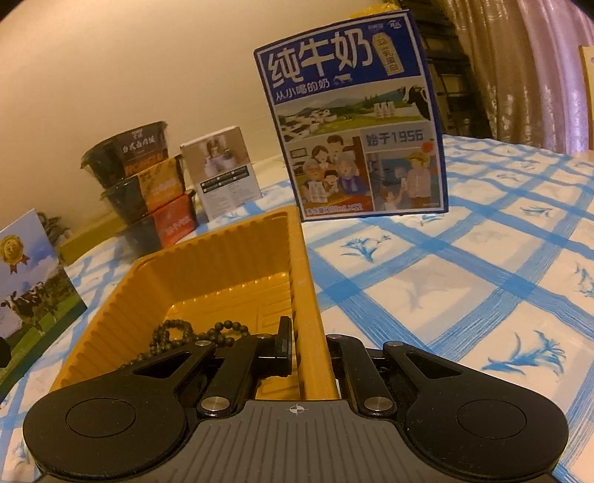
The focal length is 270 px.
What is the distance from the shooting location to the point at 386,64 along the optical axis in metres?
0.268

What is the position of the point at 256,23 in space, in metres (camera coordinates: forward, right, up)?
(0.909, -0.179, 1.050)

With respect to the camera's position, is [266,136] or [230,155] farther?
[266,136]

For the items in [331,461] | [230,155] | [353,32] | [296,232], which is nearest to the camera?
[331,461]

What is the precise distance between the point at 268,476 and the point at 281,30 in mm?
1414

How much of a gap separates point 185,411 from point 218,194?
0.565 meters

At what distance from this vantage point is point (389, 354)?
0.269 feet

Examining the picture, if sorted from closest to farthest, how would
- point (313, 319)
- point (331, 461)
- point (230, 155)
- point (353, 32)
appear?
point (331, 461) < point (313, 319) < point (353, 32) < point (230, 155)

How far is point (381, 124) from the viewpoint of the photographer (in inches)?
12.34

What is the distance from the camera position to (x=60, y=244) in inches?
28.60

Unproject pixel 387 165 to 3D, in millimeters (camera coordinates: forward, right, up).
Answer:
(339, 120, 121)

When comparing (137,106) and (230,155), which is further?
(137,106)

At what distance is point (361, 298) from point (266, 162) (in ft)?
3.113

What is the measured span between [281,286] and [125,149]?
0.416 metres

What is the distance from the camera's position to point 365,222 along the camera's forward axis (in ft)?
1.215

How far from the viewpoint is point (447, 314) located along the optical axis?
7.43 inches

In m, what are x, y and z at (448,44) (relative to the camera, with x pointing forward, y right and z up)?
(1.105, 0.914, 1.273)

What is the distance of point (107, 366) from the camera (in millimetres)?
175

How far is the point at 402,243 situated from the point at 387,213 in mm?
88

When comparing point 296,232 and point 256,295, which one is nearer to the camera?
point 296,232

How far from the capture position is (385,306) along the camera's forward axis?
0.220 metres

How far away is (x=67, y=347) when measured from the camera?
0.283 metres

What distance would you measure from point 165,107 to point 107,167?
0.711 metres
